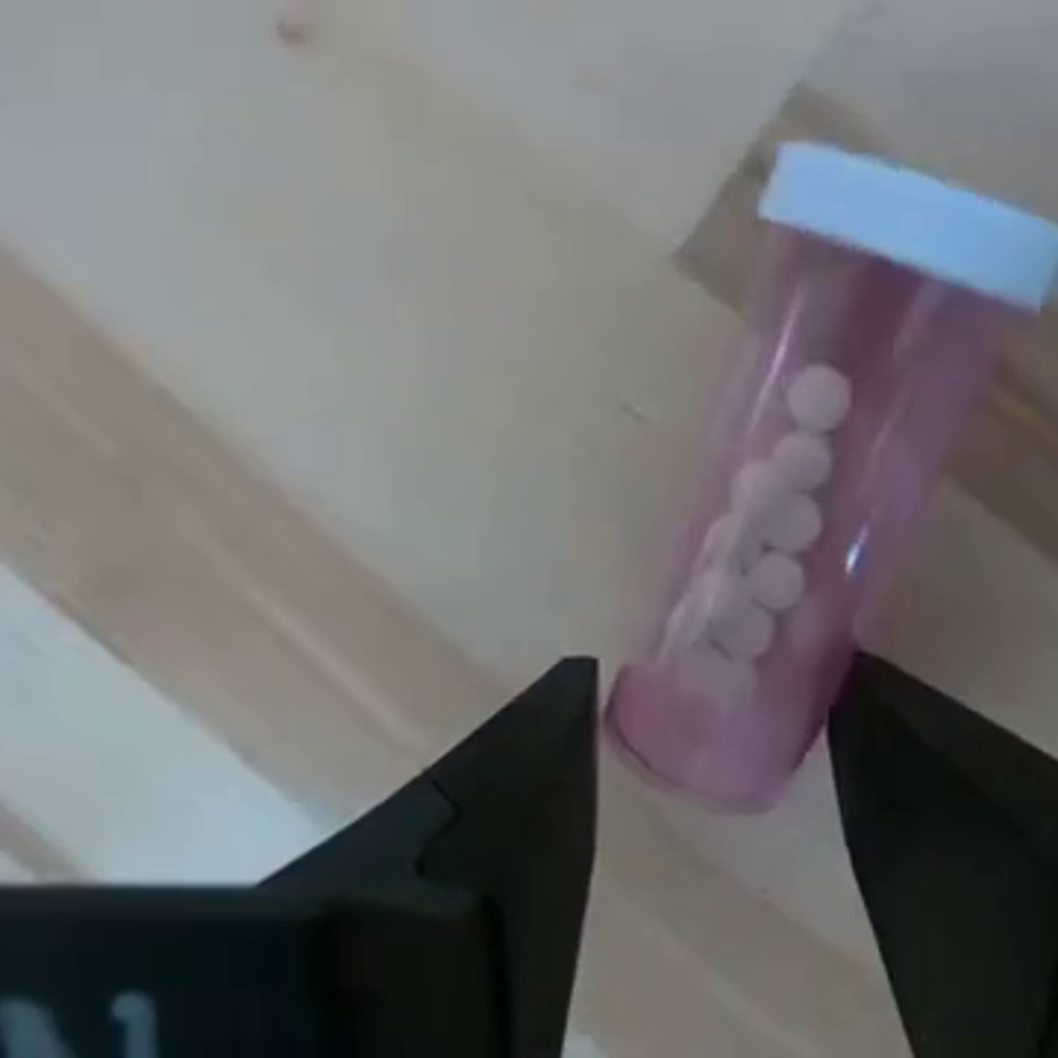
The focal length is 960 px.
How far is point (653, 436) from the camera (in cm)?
10.8
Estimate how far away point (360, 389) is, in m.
0.115
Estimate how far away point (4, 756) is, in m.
0.146
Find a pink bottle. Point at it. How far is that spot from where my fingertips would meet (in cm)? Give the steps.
Where the fingertips would meet: at (721, 698), depth ~ 10.9 cm
Pink bottle: at (906, 265), depth ~ 8.2 cm
Forward = object depth - fingertip depth = 8.2 - 10.9 = -2.7 cm
Right of the fingertips ~ 1.3 cm
Down from the fingertips ~ -4.2 cm
Distance = sqrt(forward**2 + right**2 + down**2) = sqrt((-2.7)**2 + 1.3**2 + (-4.2)**2) = 5.2 cm
